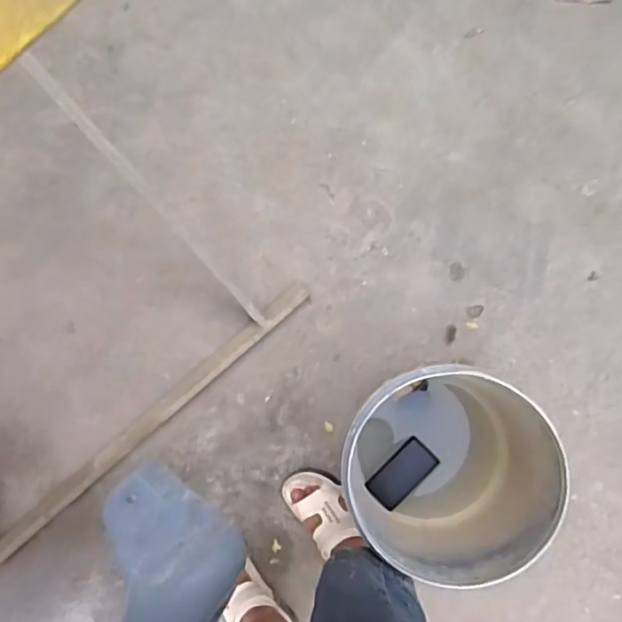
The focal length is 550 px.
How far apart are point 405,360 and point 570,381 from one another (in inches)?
12.49

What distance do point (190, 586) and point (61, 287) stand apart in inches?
30.43

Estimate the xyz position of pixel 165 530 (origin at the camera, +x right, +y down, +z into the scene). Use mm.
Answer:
(-152, 229, 560)

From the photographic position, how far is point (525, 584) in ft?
3.488

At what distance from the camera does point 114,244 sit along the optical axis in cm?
115.4

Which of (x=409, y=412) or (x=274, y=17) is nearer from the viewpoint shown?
(x=409, y=412)

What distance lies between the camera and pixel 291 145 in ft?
3.827

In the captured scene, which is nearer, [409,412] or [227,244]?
[409,412]

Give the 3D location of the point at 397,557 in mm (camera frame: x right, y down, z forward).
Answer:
(121, 349, 773)

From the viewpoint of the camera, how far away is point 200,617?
1.775 ft

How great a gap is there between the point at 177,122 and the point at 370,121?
41.6 centimetres

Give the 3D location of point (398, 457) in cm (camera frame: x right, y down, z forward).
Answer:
(16.1, 27.1, 101.4)

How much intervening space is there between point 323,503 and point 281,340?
33.3 centimetres

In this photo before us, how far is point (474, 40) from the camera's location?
3.880ft

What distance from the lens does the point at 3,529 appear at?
1133 millimetres

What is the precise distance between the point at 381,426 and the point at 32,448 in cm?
72.6

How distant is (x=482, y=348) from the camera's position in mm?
1111

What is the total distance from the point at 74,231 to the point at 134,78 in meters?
0.365

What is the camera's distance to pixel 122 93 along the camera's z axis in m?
1.197

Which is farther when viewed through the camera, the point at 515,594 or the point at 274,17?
the point at 274,17

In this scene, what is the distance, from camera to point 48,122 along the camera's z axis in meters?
1.230
